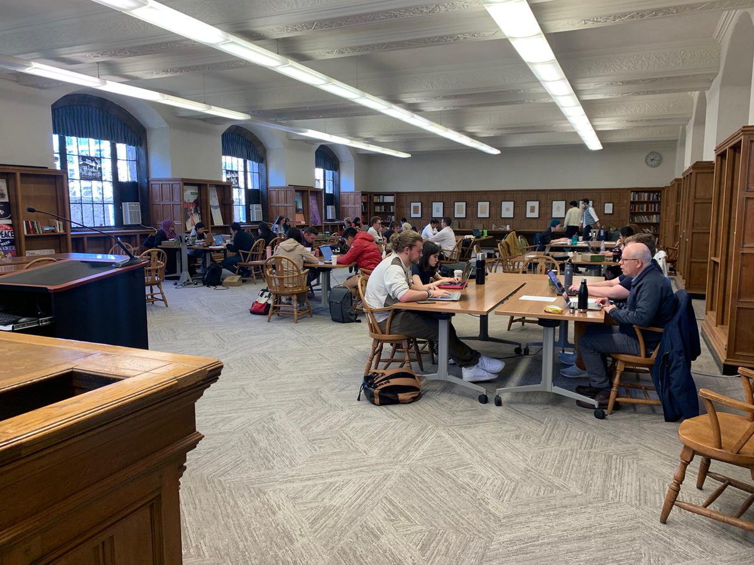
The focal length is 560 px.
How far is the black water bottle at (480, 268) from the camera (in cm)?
507.4
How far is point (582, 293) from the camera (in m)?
3.822
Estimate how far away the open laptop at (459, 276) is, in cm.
483.4
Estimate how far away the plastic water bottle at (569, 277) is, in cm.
483.6
